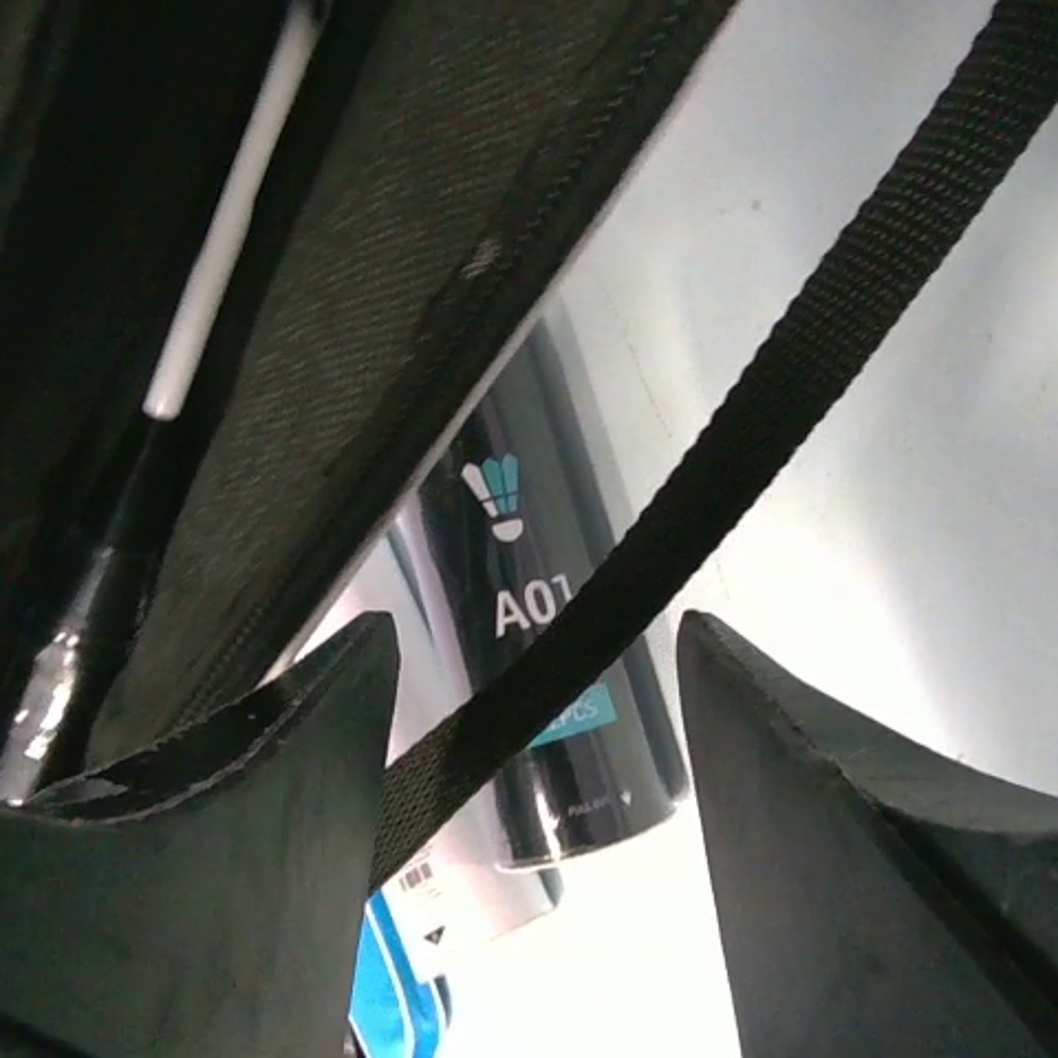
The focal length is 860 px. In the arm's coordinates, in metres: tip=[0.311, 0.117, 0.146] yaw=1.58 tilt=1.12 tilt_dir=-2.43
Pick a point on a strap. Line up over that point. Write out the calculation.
Strap: pixel (1034, 45)
Spot straight below the gripper: (924, 545)
Offset right in the picture ~ 0.073 m
Offset up in the picture ~ 0.076 m
Picture right, in the arm's axes = (cos(yaw), sin(yaw)) = (cos(1.58), sin(1.58)) = (-0.009, 1.000)
Picture up, in the arm's axes = (-sin(yaw), cos(yaw)) = (-1.000, -0.009)
Move = offset right * picture right + offset up * picture up = 0.073 * (-0.009, 1.000) + 0.076 * (-1.000, -0.009) = (-0.077, 0.072) m
Target = tip + move = (0.311, 0.117) + (-0.077, 0.072) = (0.234, 0.189) m
Distance to move = sqrt((-0.077)**2 + 0.072**2) = 0.105 m
Lined up to begin with (within 0.02 m)? 0.105 >= 0.02, so no
